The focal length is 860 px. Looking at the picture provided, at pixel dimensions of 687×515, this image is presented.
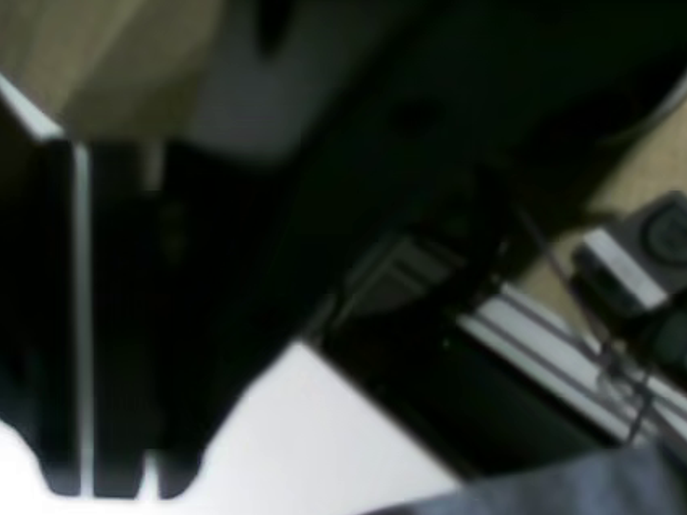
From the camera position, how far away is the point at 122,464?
0.321 feet

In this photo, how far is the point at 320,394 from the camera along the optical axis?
0.672ft

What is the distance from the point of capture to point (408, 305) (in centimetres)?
98.1

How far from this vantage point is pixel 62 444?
96 mm

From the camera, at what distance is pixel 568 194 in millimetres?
1015

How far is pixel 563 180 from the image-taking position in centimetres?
102.4

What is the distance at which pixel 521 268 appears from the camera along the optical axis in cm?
98.2

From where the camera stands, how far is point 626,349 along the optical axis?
908mm

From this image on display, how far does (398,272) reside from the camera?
100.3 cm
